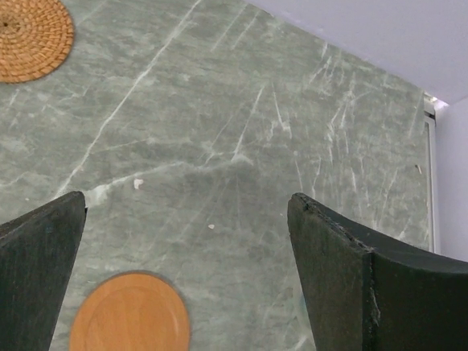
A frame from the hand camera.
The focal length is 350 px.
In this wrist-cam shot, is the wooden coaster at pixel (132, 315) on the left or the right side of the fingers? Tell me briefly.
Answer: That's left.
Robot, is the woven coaster at pixel (4, 30) under 11 cm from your finger tips?
Answer: no
